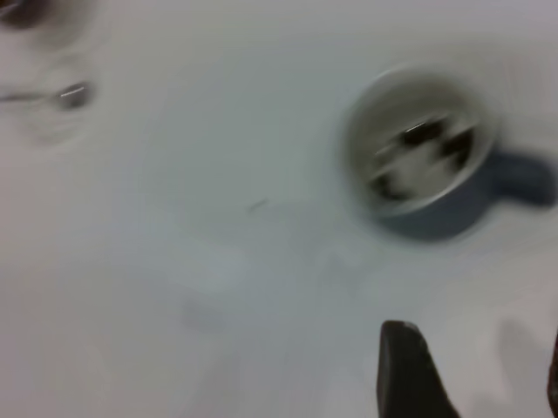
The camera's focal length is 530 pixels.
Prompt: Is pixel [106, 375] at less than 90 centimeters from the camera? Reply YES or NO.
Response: YES.

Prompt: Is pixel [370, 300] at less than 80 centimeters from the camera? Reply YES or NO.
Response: YES.

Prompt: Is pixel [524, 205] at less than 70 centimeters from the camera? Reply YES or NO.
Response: YES.

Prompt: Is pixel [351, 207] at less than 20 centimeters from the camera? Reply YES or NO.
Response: NO.

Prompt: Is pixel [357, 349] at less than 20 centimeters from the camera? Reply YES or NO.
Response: NO.

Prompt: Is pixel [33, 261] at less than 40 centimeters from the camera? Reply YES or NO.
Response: NO.

